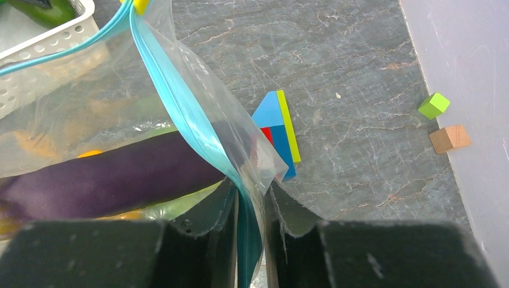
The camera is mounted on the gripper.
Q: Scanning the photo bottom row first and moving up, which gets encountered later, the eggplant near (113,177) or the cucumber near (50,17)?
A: the cucumber
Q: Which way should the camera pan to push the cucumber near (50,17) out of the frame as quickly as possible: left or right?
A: right
